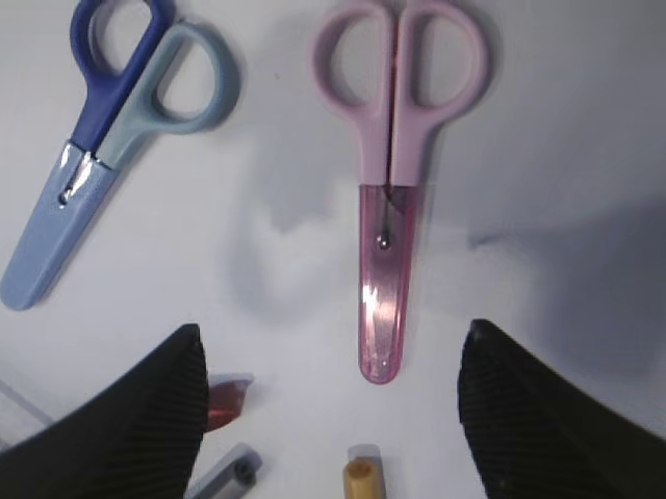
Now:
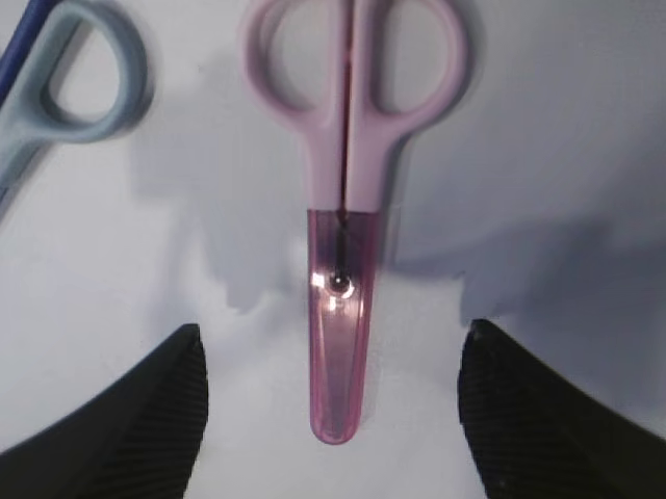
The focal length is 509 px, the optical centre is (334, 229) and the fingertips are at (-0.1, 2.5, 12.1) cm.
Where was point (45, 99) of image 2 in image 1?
[154, 100]
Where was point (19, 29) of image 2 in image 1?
[141, 44]
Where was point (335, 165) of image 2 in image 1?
[382, 148]
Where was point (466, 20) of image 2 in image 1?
[487, 34]
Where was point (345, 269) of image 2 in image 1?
[390, 234]
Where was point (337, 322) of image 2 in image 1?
[382, 279]
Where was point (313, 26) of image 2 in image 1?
[366, 40]
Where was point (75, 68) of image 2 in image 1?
[179, 75]
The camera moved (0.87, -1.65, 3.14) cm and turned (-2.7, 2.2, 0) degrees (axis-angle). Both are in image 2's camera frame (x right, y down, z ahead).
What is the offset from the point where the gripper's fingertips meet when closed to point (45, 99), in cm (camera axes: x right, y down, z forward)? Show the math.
Same point in image 1: (154, 100)
Lens distortion: small
With the camera's turn undone = (154, 100) rotated by (2.7, -2.2, 0) degrees = (129, 72)
Disparity in x = 129 - 45 = 84 px
Pixels from centre = 129 - 334 = -205 px
Depth = (focal length · move right - pixels from centre · move ahead) / disparity = (509 · 0.87 - (-205) · 3.14) / 84 = (442.83 - (-643.7)) / 84 = 1086.53 / 84 = 12.9 cm
Right of the camera = (x - centre x) · depth / focal length = (45 - 334) · 12.9 / 509 = -7.3 cm
Down from the camera = (y - centre y) · depth / focal length = (99 - 229) · 12.9 / 509 = -3.3 cm
From the fingertips = (right, down, depth) - fingertips = (-7.3, -3.3, 12.9) - (-0.1, 2.5, 12.1) = (-7.2, -5.8, 0.8) cm
Between the fingers? no
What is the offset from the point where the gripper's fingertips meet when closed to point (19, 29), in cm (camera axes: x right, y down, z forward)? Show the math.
Same point in image 1: (141, 44)
Lens distortion: small
With the camera's turn undone = (141, 44) rotated by (2.7, -2.2, 0) degrees = (114, 13)
Disparity in x = 114 - 19 = 95 px
Pixels from centre = 114 - 334 = -220 px
Depth = (focal length · move right - pixels from centre · move ahead) / disparity = (509 · 0.87 - (-220) · 3.14) / 95 = (442.83 - (-690.8)) / 95 = 1133.63 / 95 = 11.9 cm
Right of the camera = (x - centre x) · depth / focal length = (19 - 334) · 11.9 / 509 = -7.4 cm
Down from the camera = (y - centre y) · depth / focal length = (29 - 229) · 11.9 / 509 = -4.7 cm
From the fingertips = (right, down, depth) - fingertips = (-7.4, -4.7, 11.9) - (-0.1, 2.5, 12.1) = (-7.3, -7.2, -0.2) cm
Between the fingers? no
